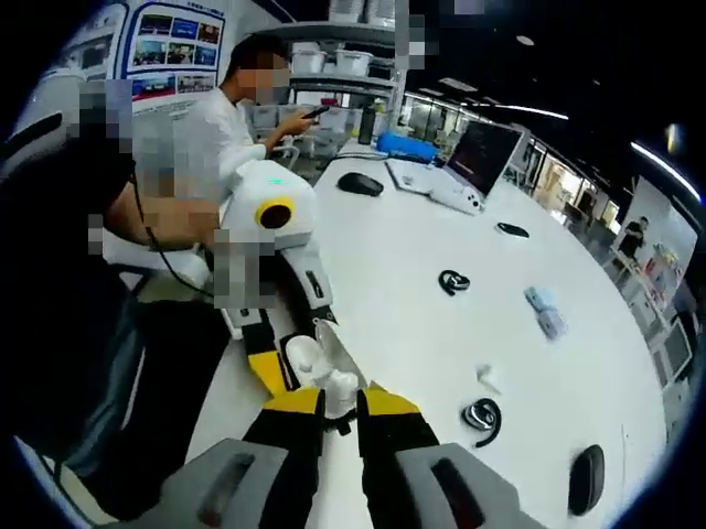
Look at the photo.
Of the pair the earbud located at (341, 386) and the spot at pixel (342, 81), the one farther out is the spot at pixel (342, 81).
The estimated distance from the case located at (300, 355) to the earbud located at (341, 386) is 0.044 m.
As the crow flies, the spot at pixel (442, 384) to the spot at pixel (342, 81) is 2.214 m.
